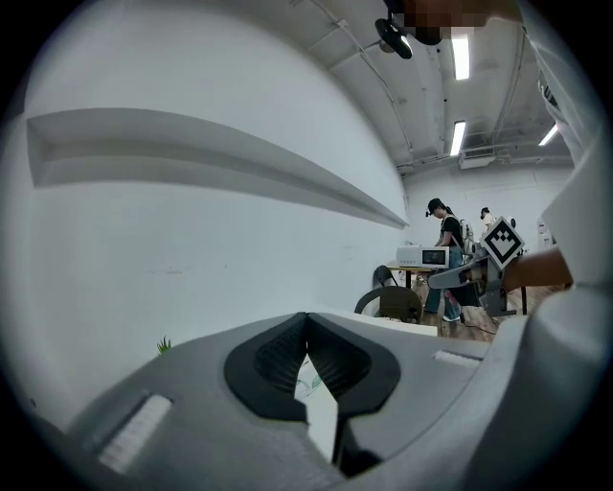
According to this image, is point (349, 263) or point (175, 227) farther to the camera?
point (349, 263)

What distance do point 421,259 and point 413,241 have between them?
10.080ft

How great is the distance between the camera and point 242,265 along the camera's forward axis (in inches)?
21.02

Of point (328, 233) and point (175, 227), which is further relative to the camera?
point (328, 233)

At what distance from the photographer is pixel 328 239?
37.13 inches

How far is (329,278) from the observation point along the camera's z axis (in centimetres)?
92.2

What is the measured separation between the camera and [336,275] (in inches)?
38.95

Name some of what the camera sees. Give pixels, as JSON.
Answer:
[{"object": "pack", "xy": [309, 384]}]

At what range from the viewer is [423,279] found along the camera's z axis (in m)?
2.87

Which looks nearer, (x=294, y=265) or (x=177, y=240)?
(x=177, y=240)

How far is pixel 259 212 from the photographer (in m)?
0.60

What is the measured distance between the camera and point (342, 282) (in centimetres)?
103.9

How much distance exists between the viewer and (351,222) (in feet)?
4.00

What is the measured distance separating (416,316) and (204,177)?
1469mm

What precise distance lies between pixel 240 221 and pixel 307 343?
1.764 ft

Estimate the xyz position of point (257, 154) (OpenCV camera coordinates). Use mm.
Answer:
(-203, -368, 530)

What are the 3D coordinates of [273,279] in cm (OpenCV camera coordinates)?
(-14.7, 16.2, 62.9)

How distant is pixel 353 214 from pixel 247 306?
1.12m
